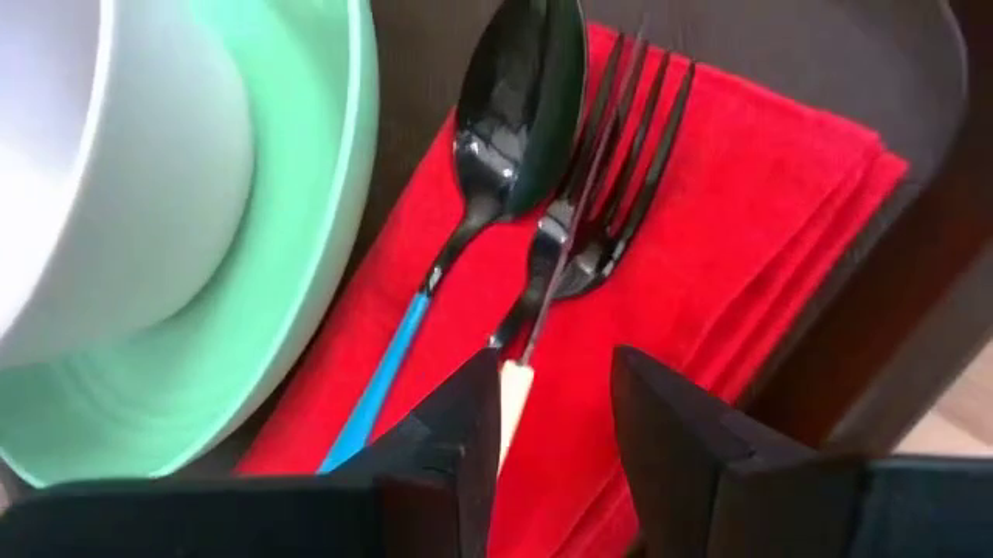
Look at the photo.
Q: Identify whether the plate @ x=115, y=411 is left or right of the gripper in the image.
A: left
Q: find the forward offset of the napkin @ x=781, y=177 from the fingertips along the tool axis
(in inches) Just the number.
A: 0.8
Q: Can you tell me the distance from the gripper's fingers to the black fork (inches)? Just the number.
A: 1.8
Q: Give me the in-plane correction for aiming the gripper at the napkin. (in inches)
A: right by 2.1 / up by 1.5
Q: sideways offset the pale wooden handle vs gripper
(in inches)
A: left by 0.3
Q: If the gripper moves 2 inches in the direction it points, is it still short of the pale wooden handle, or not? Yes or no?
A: No
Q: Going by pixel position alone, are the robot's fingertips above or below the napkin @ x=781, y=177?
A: Below
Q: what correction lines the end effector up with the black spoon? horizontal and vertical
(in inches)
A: left by 0.3 / up by 2.0
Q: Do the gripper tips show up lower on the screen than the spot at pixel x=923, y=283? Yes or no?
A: Yes
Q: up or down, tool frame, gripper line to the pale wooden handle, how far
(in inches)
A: down by 0.6
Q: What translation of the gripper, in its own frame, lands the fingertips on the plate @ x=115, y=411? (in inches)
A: left by 6.9 / down by 2.7 / forward by 3.2
